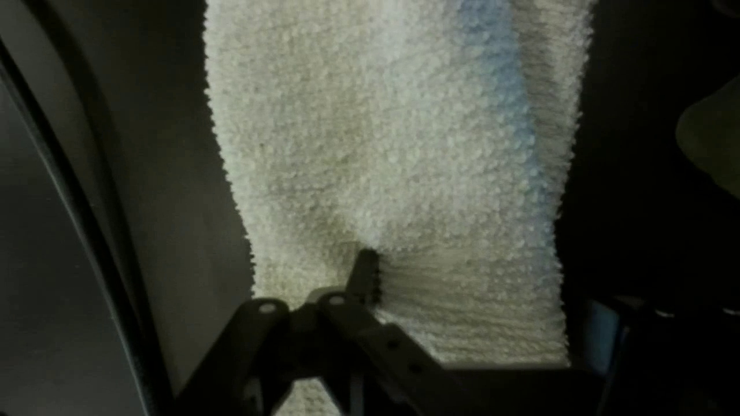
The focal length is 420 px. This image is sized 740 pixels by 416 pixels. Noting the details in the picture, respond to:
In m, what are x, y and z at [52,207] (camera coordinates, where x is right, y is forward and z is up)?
(-0.157, 0.208, 0.001)

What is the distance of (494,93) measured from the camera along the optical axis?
0.132 m

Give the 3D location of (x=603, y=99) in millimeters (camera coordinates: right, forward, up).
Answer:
(79, 145, 38)

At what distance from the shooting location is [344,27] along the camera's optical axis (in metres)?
0.141

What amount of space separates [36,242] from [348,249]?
0.562ft

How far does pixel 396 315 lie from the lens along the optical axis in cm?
15.2

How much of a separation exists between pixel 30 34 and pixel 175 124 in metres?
0.086

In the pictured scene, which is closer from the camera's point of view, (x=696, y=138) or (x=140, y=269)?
(x=696, y=138)

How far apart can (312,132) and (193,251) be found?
0.090 meters

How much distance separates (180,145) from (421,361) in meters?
0.151

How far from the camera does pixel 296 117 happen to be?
0.483ft

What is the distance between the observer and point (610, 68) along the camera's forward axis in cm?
14.3

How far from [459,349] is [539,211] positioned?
5.5 cm

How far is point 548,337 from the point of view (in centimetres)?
14.5

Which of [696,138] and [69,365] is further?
[69,365]

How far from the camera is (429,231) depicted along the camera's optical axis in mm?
147

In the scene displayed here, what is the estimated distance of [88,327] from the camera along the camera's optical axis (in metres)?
0.214

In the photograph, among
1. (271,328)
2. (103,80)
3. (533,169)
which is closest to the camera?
(271,328)

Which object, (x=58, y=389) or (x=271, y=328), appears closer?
(x=271, y=328)

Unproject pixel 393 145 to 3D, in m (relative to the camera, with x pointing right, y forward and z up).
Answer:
(0.007, 0.144, 0.022)

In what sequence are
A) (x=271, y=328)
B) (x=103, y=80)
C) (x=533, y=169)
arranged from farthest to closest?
(x=103, y=80)
(x=533, y=169)
(x=271, y=328)

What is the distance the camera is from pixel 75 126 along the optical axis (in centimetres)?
20.0
